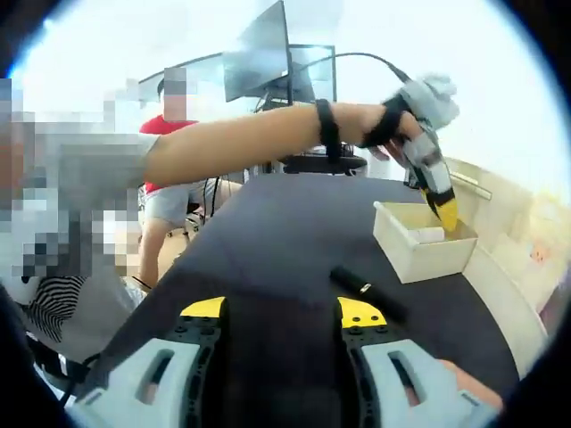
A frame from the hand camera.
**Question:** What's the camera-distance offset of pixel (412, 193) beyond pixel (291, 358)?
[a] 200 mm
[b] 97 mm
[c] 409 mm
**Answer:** c

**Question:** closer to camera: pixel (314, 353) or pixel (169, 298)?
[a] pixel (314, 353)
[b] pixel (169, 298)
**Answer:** a

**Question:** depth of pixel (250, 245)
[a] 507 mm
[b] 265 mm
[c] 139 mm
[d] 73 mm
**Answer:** b

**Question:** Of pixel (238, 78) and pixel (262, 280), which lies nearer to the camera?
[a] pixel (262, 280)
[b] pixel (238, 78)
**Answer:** a

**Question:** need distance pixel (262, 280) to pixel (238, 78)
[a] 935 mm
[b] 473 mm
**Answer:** a

